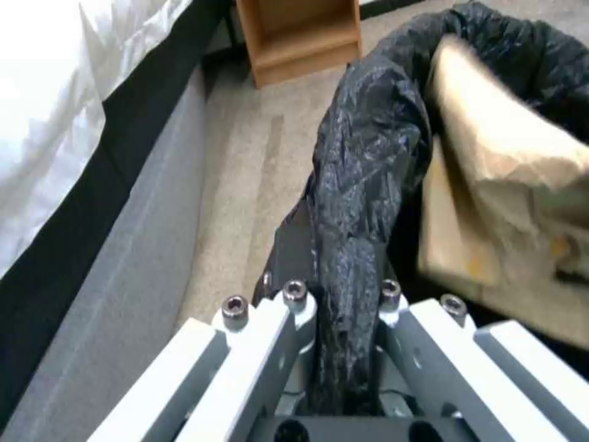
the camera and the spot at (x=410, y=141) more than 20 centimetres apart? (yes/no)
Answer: No.
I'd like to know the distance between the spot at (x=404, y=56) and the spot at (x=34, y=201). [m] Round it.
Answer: 0.36 metres.
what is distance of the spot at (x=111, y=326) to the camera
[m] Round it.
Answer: 0.41 metres.
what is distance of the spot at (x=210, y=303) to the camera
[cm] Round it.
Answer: 58 centimetres.
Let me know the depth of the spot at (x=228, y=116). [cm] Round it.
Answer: 102 centimetres.
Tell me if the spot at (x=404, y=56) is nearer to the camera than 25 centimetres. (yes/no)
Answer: Yes.
